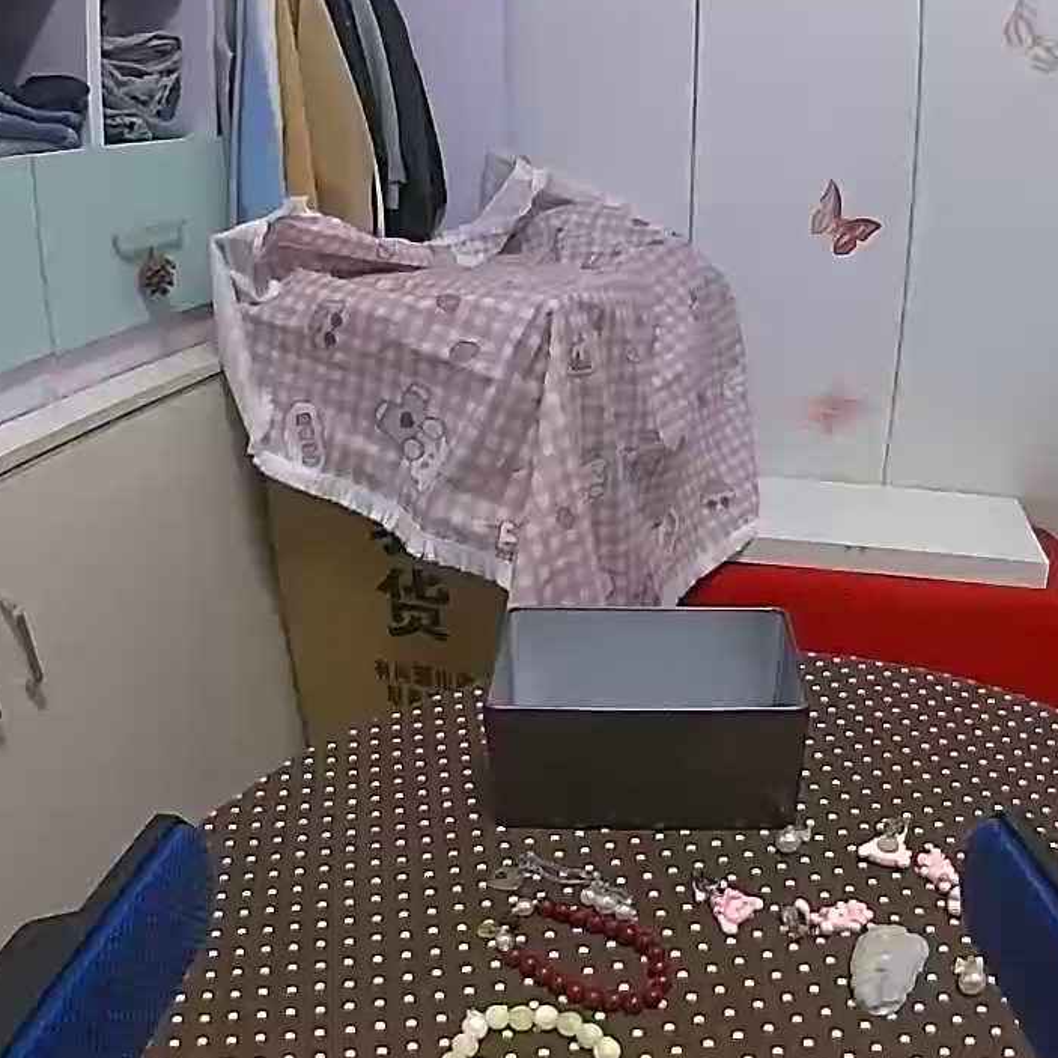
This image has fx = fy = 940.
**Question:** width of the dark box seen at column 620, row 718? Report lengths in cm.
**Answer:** Somewhere near 14.0 centimetres.

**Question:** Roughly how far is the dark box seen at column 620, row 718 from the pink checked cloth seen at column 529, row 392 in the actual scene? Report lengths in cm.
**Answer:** I'd say 66.3 centimetres.

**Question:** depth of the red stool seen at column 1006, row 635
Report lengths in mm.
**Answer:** Depth: 1417 millimetres.

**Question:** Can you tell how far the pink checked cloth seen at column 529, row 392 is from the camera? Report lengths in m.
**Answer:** Around 1.003 metres.

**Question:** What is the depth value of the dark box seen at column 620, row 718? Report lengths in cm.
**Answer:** Roughly 39.6 centimetres from the viewpoint.

